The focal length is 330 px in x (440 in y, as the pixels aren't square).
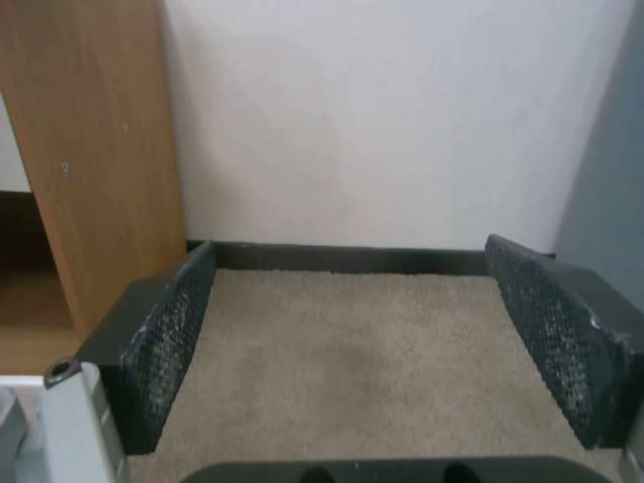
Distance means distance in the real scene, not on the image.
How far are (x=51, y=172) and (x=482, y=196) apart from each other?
2.447ft

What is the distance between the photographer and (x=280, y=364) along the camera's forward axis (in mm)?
564

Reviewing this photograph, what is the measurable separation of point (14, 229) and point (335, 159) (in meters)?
0.669

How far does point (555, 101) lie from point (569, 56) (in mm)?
64

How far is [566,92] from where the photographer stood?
63.7 cm

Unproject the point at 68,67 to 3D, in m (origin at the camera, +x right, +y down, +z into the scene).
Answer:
(-0.274, -0.142, 0.348)

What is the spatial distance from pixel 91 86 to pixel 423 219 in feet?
2.047

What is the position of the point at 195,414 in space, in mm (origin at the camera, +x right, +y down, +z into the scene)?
(-187, 194, 482)

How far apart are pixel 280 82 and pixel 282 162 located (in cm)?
11.9

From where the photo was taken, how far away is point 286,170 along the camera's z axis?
67.5 cm

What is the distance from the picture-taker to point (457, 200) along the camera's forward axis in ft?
2.353

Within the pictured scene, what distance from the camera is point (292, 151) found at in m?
0.661

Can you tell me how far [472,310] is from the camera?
709 mm

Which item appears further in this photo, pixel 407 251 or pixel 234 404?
pixel 407 251

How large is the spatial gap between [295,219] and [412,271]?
29.5cm

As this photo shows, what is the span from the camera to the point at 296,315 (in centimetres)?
65.3

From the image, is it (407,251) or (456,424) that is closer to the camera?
(456,424)

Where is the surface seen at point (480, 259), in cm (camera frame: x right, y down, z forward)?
(38.2, 3.1, 76.9)

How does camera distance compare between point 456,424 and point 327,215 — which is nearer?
point 456,424

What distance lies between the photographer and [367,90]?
0.622m

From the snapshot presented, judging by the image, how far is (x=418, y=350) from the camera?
24.22 inches
